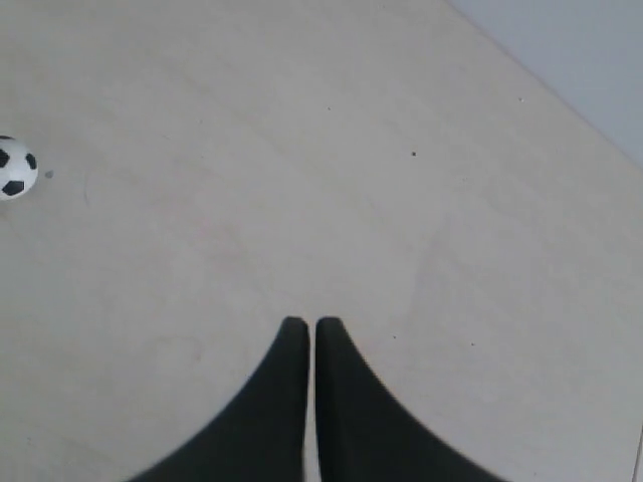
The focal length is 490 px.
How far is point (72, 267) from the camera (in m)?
0.288
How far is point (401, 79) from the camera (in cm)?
42.7
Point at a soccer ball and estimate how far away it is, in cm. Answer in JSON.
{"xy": [15, 168], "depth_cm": 26.2}
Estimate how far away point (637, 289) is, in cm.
47.0
